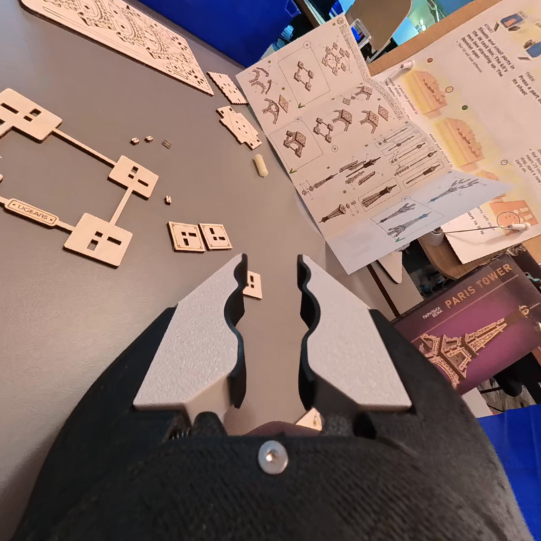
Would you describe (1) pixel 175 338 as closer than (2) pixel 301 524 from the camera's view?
No

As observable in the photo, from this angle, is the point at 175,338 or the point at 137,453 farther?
the point at 175,338

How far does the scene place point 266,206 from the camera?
277mm

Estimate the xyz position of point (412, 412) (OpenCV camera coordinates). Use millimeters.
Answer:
(34, 34, 60)

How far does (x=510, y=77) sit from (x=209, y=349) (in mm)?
470

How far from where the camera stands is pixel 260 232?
0.247m

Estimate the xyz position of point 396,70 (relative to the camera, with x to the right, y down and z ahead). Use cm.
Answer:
(17.3, -27.2, 36.0)

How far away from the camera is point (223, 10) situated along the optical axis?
0.344 metres

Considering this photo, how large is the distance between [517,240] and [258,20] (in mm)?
440

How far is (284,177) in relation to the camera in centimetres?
34.2

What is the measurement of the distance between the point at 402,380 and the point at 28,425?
0.428ft

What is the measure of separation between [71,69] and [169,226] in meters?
0.135

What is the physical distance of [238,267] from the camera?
0.389ft

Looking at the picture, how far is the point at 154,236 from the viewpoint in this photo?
168mm

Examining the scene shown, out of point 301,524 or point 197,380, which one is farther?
point 197,380

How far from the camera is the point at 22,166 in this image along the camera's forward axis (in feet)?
0.446

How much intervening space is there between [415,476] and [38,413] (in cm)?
12.7

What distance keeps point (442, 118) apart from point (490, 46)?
4.17 inches

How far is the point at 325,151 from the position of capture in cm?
34.2

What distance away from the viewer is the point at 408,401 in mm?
62

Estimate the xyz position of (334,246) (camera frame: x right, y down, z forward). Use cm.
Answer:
(7.7, -2.7, 31.0)
